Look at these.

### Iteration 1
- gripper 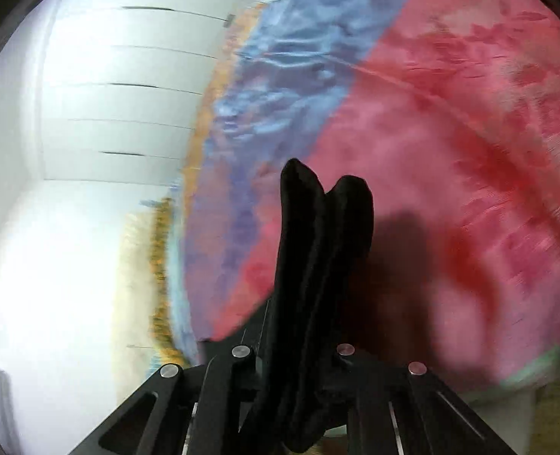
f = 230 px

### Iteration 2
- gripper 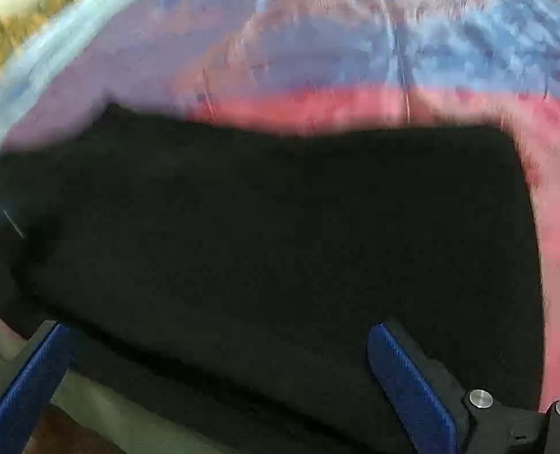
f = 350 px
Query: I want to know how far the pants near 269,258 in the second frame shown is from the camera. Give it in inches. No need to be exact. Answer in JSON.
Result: {"result_in": 7}
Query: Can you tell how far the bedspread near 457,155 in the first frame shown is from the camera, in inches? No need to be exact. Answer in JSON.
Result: {"result_in": 4}
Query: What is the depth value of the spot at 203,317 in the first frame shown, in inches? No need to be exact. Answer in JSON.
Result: {"result_in": 27}
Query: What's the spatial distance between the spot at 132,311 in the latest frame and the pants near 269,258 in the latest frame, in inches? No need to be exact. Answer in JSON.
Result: {"result_in": 3}
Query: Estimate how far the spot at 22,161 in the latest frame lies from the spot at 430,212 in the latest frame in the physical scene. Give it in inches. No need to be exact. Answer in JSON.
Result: {"result_in": 16}
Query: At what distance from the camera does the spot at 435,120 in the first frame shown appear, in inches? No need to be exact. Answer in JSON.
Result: {"result_in": 4}
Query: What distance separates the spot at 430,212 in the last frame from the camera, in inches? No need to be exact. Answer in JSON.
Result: {"result_in": 7}
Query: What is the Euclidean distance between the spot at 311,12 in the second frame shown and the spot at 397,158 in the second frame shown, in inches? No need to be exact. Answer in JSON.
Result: {"result_in": 12}
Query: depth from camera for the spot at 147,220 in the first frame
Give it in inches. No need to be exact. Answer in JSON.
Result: {"result_in": 72}
